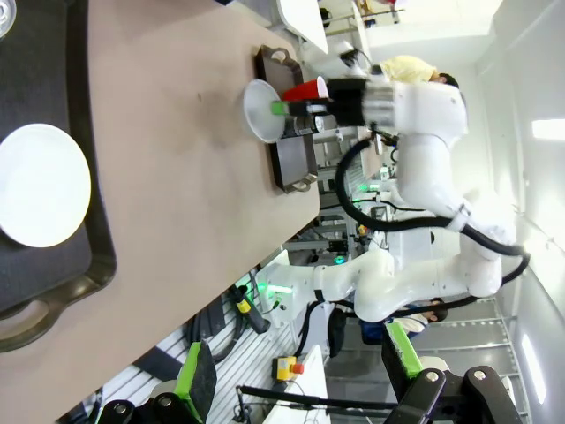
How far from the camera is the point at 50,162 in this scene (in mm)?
281

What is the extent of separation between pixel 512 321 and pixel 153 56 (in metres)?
4.583

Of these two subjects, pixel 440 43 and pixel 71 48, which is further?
pixel 440 43

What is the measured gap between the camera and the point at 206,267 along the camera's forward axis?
63.5 cm

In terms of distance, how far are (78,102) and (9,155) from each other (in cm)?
11.3

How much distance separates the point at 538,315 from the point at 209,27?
4.069 m

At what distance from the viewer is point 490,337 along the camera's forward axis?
325.2 cm

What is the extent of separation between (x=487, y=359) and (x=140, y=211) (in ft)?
13.551

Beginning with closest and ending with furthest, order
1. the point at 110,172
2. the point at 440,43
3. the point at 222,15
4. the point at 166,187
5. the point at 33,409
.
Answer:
the point at 33,409 → the point at 110,172 → the point at 166,187 → the point at 222,15 → the point at 440,43

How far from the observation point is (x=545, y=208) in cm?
266.4

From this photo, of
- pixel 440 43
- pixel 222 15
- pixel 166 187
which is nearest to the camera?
pixel 166 187

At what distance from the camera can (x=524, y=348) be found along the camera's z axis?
2.811 metres

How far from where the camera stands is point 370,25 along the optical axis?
365.9 centimetres

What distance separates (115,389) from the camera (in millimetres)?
523

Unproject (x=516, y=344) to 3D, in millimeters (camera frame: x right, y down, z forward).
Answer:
(3071, 1607, 3035)

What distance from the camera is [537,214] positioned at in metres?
2.842

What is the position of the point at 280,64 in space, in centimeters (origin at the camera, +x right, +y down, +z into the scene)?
(1.5, -46.1, 88.6)

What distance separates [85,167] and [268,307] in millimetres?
852

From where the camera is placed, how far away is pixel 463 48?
137.21 inches

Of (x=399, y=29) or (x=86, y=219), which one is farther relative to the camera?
(x=399, y=29)

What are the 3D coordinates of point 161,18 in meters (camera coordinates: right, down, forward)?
(-0.213, -0.375, 0.494)

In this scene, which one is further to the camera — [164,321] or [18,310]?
[164,321]

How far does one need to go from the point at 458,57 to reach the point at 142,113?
4714mm
